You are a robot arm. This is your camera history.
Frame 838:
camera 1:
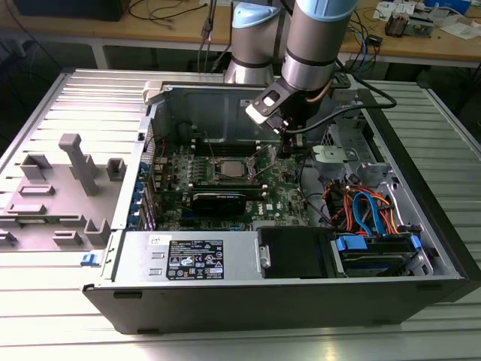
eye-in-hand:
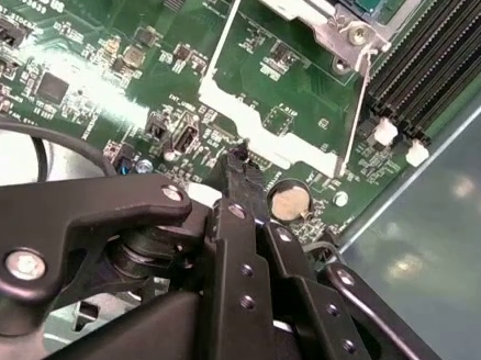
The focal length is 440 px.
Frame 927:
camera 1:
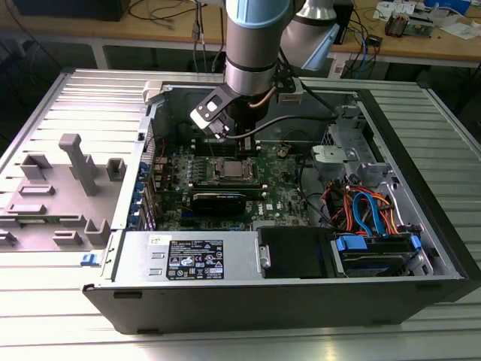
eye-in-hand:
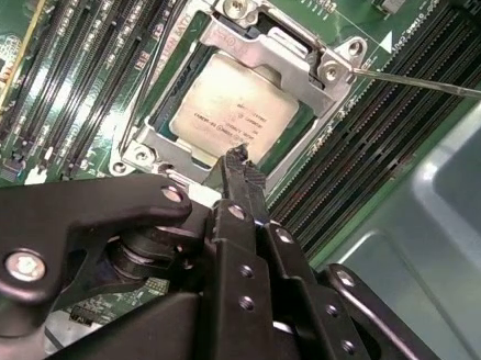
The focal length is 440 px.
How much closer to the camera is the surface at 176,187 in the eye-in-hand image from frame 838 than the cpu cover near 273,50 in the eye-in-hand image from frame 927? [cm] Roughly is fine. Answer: 5 cm.
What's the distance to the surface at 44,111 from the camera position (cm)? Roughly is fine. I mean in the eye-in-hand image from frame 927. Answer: 17 cm.
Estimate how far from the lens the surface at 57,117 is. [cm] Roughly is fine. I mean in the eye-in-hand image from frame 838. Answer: 19 cm.
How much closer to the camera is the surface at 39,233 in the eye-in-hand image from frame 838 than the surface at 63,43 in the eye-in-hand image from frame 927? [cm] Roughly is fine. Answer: 8 cm.
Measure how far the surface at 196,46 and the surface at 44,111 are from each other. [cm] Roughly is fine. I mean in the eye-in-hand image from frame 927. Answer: 7 cm.
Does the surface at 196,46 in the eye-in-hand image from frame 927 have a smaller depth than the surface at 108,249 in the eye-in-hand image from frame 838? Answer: No.
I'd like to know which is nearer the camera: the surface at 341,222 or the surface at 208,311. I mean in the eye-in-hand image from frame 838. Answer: The surface at 208,311.
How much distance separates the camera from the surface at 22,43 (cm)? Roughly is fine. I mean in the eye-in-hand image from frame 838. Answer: 17 cm.
